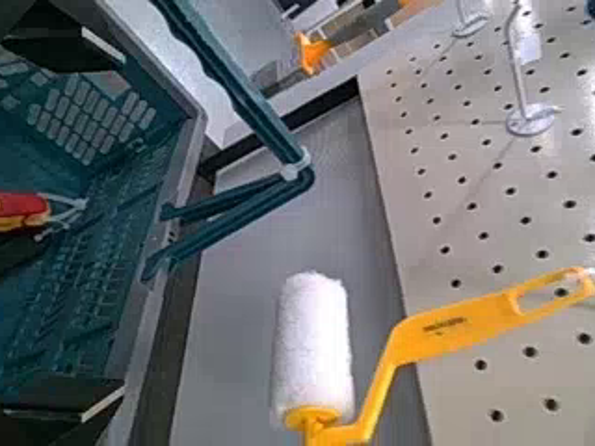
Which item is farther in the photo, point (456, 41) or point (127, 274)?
point (456, 41)

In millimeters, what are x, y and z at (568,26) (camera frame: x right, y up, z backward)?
(241, 176, -341)

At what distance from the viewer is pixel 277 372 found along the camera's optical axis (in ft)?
0.654

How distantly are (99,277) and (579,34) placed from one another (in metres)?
0.430

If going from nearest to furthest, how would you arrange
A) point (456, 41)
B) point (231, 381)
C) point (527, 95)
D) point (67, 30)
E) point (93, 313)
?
point (67, 30)
point (93, 313)
point (527, 95)
point (231, 381)
point (456, 41)

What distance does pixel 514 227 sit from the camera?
26.8 cm

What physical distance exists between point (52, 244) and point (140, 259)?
0.481 ft

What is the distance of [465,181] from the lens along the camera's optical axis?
0.313 m

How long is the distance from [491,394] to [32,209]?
0.355m

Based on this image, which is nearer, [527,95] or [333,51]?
[527,95]

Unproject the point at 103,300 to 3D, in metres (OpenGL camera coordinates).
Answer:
(-0.123, -0.049, -0.264)

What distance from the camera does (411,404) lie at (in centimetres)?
27.0

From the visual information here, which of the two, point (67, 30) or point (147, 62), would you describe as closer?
point (67, 30)

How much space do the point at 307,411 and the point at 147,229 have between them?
0.170 meters

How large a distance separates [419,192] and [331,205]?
4.67 inches

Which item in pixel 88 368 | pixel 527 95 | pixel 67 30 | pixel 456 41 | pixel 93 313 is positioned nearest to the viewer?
pixel 67 30

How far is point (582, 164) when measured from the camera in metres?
0.264

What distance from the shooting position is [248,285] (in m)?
0.439

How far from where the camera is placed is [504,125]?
322 millimetres

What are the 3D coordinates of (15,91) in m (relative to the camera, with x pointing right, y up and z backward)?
(-0.224, 0.105, -0.335)

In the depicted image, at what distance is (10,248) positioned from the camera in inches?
13.14

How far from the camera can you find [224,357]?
0.399 metres

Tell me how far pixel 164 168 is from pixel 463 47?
1.057 feet
